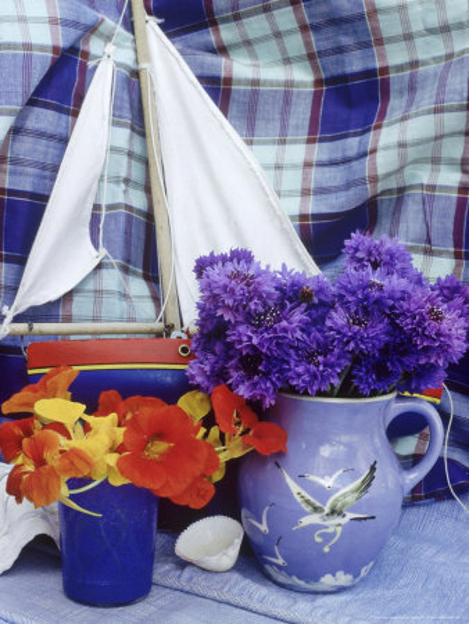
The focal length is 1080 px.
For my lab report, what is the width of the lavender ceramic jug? 12.2 centimetres
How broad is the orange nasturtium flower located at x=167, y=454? 5.8 centimetres
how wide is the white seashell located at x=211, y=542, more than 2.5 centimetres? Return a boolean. true
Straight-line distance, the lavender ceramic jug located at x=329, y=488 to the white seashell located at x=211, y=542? 9.3 centimetres
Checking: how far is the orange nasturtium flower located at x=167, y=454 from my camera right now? 56.4 centimetres
